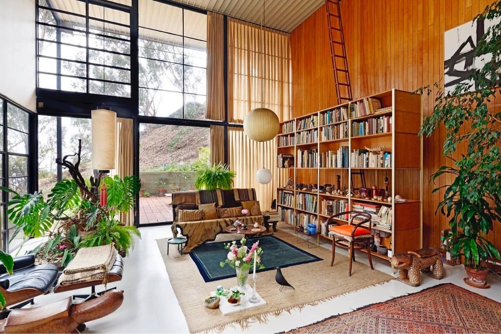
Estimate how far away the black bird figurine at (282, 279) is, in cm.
265.8
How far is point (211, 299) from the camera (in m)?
2.43
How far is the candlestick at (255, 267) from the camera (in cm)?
252.7
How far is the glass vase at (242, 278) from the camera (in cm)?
264.3
